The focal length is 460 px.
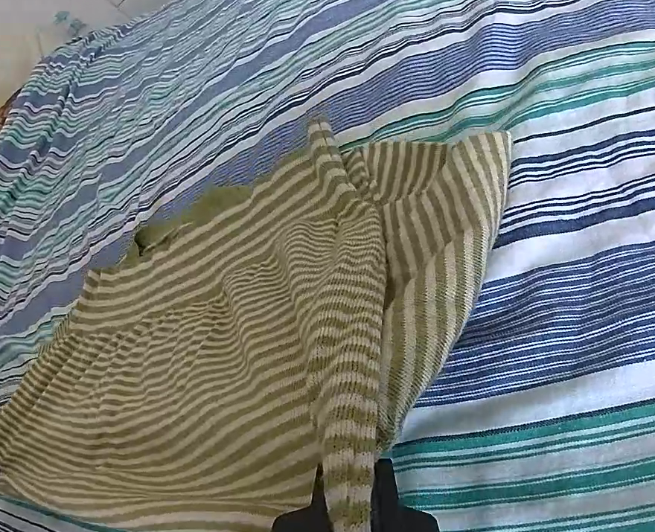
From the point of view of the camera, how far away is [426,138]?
0.26m

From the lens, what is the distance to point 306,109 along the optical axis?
0.36 metres

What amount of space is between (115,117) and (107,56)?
527 mm

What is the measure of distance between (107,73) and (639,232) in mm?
1346

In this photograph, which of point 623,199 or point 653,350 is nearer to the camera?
point 653,350

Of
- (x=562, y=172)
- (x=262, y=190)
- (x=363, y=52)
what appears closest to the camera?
(x=562, y=172)

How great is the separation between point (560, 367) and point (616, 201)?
0.273ft

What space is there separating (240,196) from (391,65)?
15.4 cm

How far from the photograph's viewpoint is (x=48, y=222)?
772mm

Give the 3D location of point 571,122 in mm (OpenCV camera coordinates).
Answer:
(125, -82, 210)

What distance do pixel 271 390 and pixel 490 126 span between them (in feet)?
0.60

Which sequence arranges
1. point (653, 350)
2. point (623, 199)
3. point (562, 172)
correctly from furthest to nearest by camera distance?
point (562, 172) → point (623, 199) → point (653, 350)

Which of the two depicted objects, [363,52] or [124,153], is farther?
[124,153]

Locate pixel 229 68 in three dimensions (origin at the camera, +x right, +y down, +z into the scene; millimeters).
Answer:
(-129, -265, 559)

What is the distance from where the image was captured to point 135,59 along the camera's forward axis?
108.4cm

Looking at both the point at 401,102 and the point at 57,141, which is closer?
the point at 401,102

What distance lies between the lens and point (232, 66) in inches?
21.81

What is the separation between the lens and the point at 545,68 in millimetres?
241

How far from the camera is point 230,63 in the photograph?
56.9 centimetres

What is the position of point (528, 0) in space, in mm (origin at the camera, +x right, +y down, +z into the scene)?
(148, -217, 291)

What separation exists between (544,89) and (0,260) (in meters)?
0.97

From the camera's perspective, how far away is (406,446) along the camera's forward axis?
0.17 m

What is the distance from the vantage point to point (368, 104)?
0.32 m
